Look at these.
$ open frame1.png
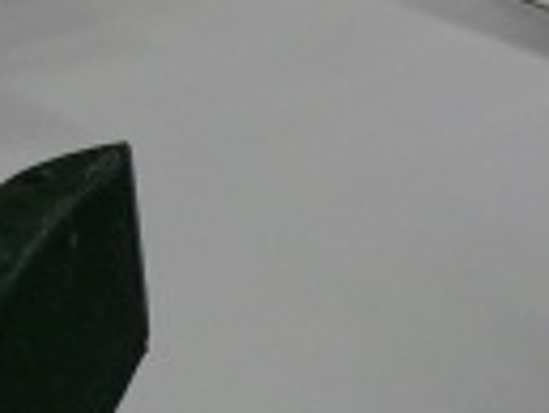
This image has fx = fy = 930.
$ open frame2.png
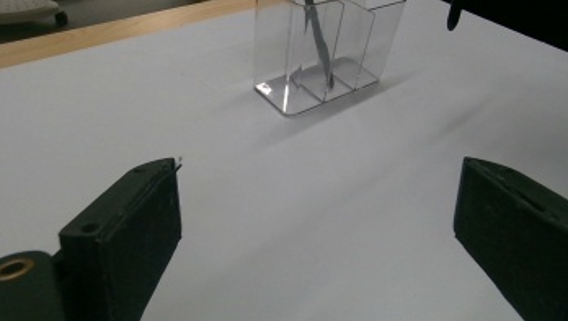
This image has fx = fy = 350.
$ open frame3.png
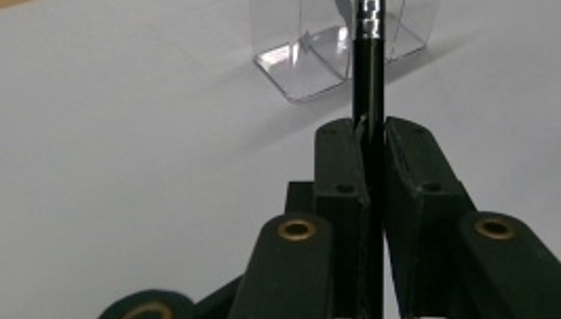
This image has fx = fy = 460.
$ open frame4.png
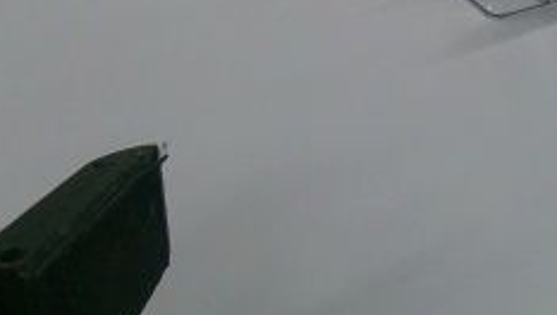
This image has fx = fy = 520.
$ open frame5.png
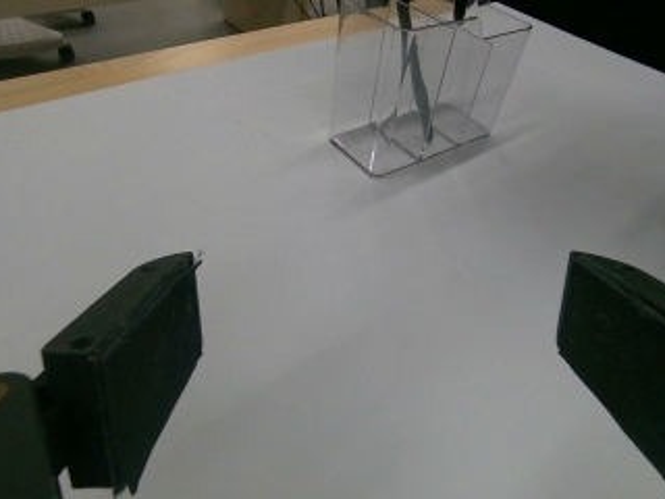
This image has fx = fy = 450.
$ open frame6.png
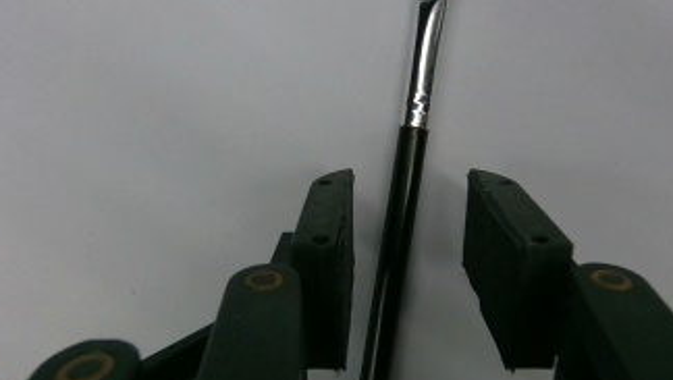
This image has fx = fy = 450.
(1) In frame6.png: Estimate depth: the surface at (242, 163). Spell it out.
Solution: twelve centimetres
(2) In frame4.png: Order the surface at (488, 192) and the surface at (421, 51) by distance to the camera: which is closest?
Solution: the surface at (488, 192)
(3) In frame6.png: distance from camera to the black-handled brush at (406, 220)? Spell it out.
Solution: eleven centimetres
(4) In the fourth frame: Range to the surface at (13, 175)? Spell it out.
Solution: twenty-four centimetres
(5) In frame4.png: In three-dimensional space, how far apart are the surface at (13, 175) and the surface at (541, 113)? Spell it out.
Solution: twenty-five centimetres
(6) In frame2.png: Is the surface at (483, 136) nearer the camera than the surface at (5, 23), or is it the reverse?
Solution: the surface at (483, 136)
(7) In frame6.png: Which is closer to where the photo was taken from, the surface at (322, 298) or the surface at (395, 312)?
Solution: the surface at (322, 298)
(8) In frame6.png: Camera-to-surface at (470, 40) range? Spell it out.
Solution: twelve centimetres
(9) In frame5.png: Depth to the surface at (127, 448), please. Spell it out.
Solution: seven centimetres
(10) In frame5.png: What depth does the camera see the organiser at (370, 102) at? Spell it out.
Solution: twenty-eight centimetres
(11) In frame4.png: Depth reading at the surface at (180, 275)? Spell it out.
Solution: twenty centimetres
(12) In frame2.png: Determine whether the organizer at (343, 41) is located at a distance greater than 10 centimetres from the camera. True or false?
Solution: true
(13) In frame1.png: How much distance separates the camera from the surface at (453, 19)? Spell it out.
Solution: twenty-nine centimetres
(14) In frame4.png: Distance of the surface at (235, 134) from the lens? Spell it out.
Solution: twenty-five centimetres
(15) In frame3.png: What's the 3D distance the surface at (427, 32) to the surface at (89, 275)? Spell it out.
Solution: twenty-six centimetres
